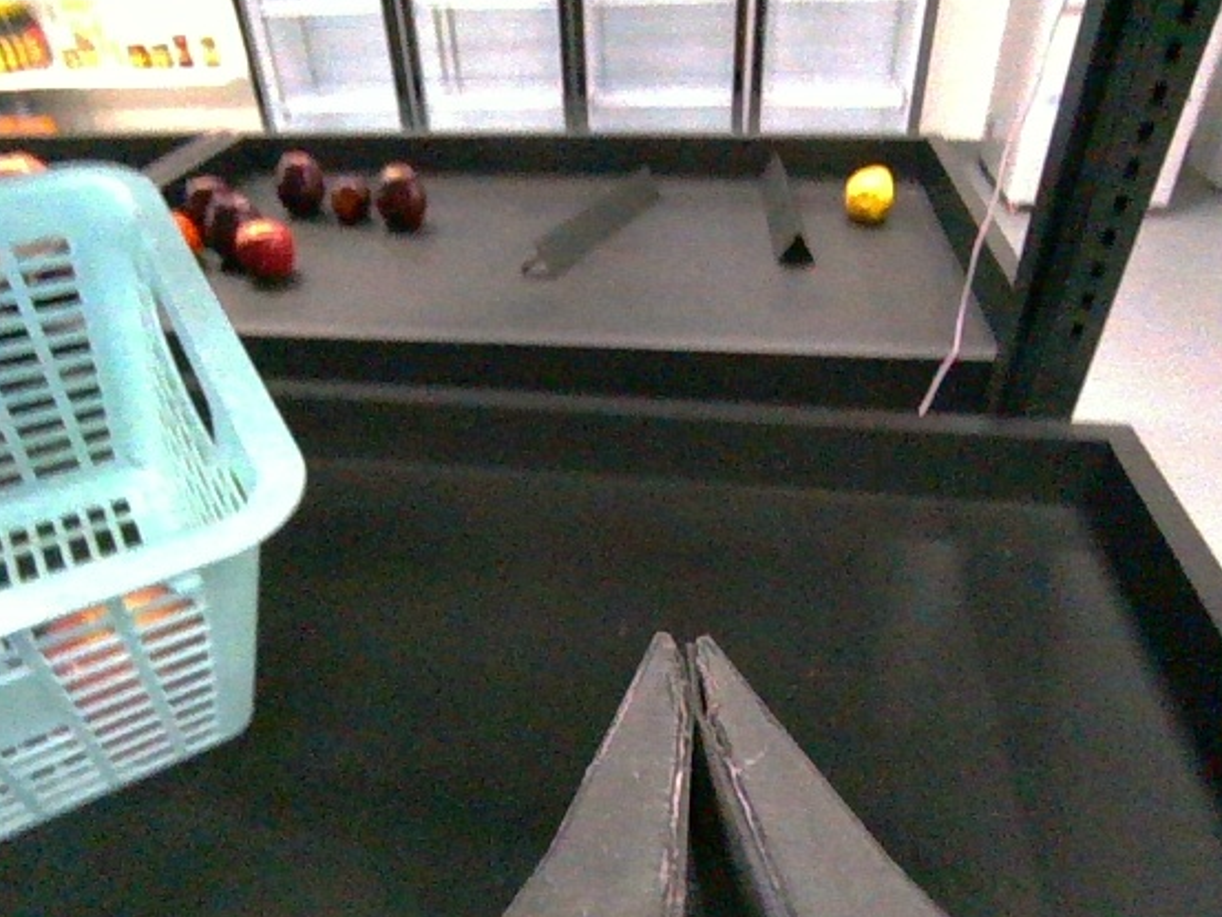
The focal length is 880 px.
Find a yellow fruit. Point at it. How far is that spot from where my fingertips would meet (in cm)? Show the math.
Where the fingertips would meet: at (679, 667), depth ≈ 10.0 cm
Yellow fruit: at (869, 193), depth ≈ 123.6 cm
Ahead = object depth − fingertip depth = 123.6 − 10.0 = 113.6 cm
Right of the fingertips ≈ 35.7 cm
Down from the fingertips ≈ -41.3 cm
Total distance = √(ahead² + right² + down²) = √(113.6² + 35.7² + (-41.3)²) = 126.0 cm
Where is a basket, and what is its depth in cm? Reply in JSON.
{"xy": [82, 485], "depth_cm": 52.9}
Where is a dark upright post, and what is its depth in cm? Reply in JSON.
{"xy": [1108, 175], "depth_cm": 60.6}
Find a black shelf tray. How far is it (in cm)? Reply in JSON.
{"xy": [787, 571], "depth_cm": 68.3}
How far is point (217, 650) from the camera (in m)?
0.361
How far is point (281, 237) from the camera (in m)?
1.146
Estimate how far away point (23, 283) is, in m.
0.453
